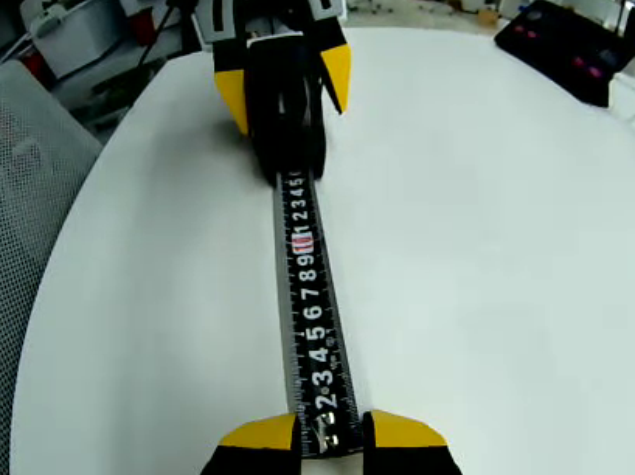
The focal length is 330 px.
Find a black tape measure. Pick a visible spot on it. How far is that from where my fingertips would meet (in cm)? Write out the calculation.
Where the fingertips would meet: at (343, 401), depth: about 12.5 cm
Black tape measure: at (320, 381), depth: about 12.4 cm
Forward = object depth - fingertip depth = 12.4 - 12.5 = -0.1 cm
Right of the fingertips: about -0.9 cm
Down from the fingertips: about -1.0 cm
Distance = sqrt(forward^2 + right^2 + down^2) = sqrt((-0.1)^2 + (-0.9)^2 + (-1.0)^2) = 1.3 cm
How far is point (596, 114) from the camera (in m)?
0.296
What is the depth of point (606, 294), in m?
0.149
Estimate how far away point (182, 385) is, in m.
0.134
